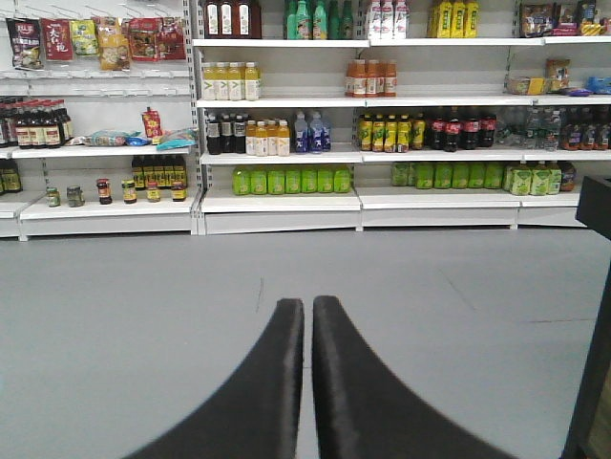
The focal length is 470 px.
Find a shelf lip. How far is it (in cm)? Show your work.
Position in the image: (220, 200)
Edge pixels: (201, 200), (357, 198)
Size in the image = √((357 − 201)² + (200 − 198)²) = 156 px
Actual size ≈ 87.6 cm
Distance from the camera = focal length × actual size ÷ size in the image = 470 × 87.6 ÷ 156 = 263.9 cm
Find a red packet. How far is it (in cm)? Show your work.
Position in the image: (55, 29)
Edge pixels: (44, 41), (70, 37)
Size in the image = √((70 − 44)² + (41 − 37)²) = 26 px
Actual size ≈ 13.5 cm
Distance from the camera = focal length × actual size ÷ size in the image = 470 × 13.5 ÷ 26 = 244.0 cm
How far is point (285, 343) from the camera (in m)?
0.092
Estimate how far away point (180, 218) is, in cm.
255.7
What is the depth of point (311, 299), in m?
1.963
